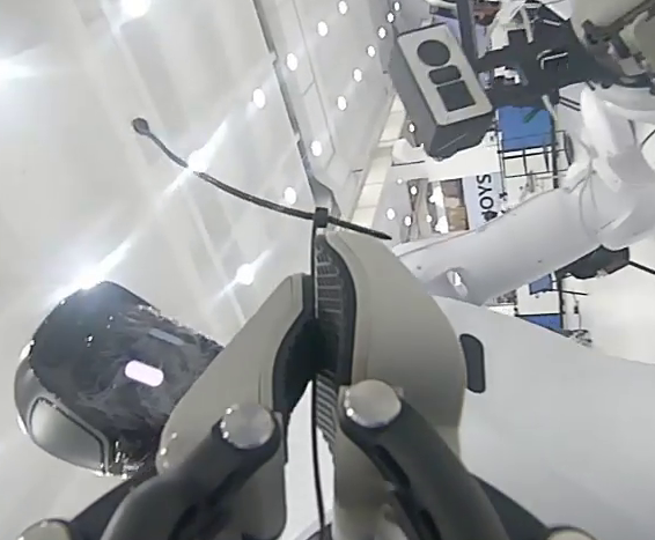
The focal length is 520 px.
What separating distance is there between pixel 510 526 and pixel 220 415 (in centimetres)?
4.9

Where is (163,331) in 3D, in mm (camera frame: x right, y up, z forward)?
(-179, -66, 564)

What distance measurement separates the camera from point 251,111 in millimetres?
4939

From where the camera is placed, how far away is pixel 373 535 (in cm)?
9.0

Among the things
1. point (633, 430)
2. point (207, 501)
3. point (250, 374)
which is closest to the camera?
point (207, 501)

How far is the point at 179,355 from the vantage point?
21.88 inches

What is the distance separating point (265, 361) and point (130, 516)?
0.036 meters

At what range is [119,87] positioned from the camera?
3.556 meters

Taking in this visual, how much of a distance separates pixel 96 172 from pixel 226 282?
4.862ft

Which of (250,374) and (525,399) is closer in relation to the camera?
(250,374)

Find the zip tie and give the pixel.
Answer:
[235, 190]

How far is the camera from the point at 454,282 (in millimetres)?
607

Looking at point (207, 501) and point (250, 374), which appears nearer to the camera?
point (207, 501)

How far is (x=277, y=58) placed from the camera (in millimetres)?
5233

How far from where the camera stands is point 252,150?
16.293ft

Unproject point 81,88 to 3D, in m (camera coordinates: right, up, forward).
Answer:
(-1.598, 1.183, 3.300)

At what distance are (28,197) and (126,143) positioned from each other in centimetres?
84.7

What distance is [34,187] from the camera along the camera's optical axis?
2.995 meters
